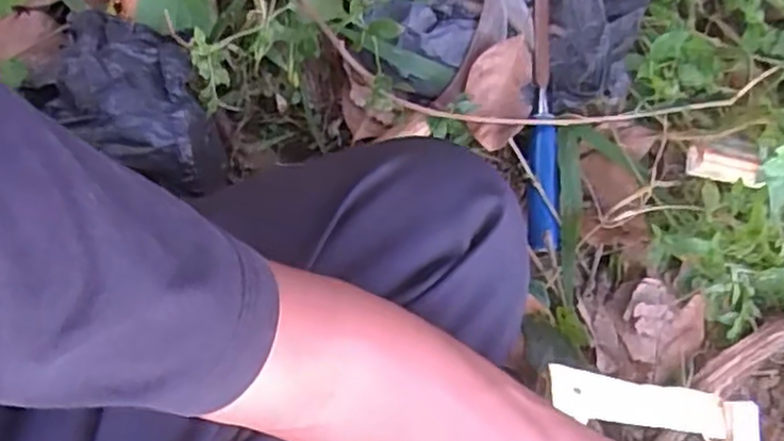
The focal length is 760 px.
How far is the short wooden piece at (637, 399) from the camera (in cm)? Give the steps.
Edge pixels: (550, 390), (726, 423)
Physical span ~ 11.7 cm
Span in pixels = sqrt((726 - 550)**2 + (423 - 390)**2) = 179 px
Depth = focal length * physical span / span in pixels = 760 * 11.7 / 179 = 49.7 cm
